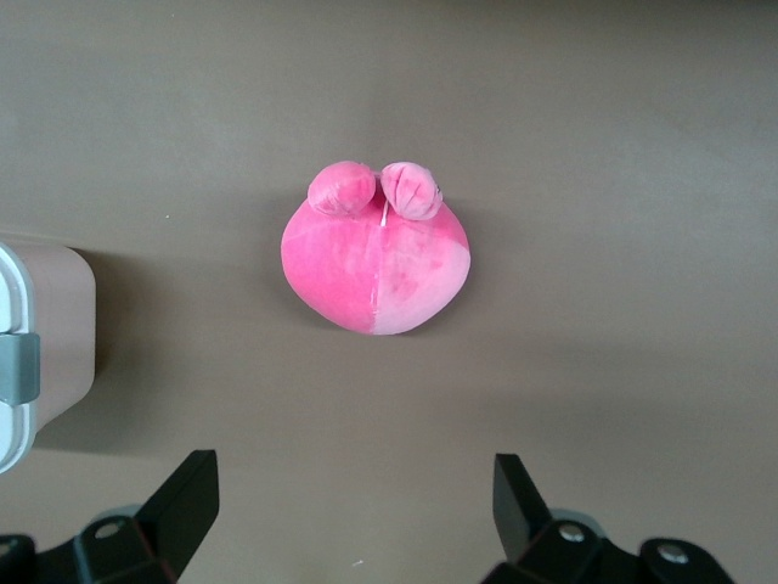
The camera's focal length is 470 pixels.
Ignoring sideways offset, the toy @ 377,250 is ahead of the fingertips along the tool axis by 26 centimeters.
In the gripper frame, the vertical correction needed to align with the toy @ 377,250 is 7 centimeters up.
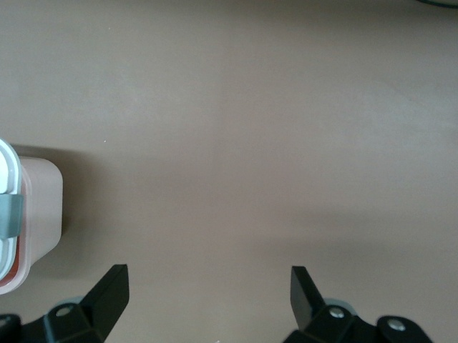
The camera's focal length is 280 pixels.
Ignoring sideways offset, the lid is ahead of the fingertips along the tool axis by 23 centimeters.
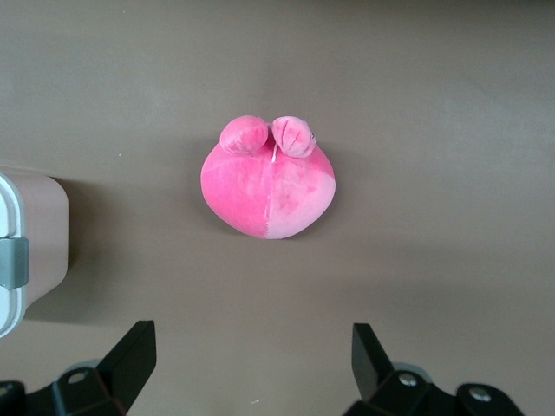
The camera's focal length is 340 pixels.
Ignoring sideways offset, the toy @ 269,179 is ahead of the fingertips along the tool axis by 26 centimeters.
